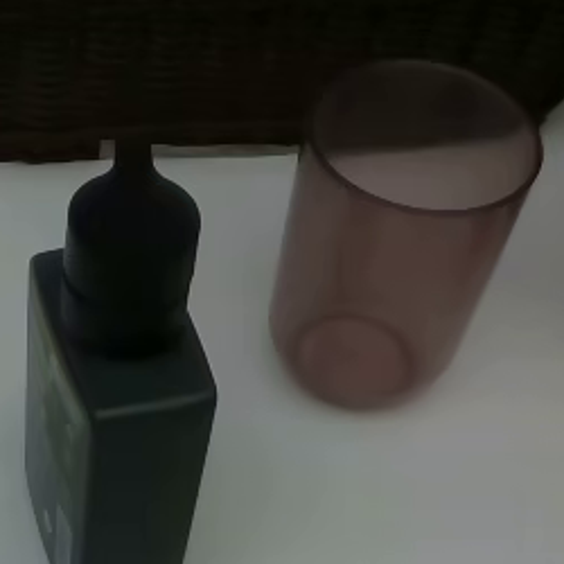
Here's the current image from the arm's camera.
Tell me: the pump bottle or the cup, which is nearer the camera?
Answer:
The pump bottle.
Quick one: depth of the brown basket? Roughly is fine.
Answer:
About 476 millimetres.
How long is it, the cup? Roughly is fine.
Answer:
About 113 millimetres.
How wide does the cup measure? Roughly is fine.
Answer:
About 66 millimetres.
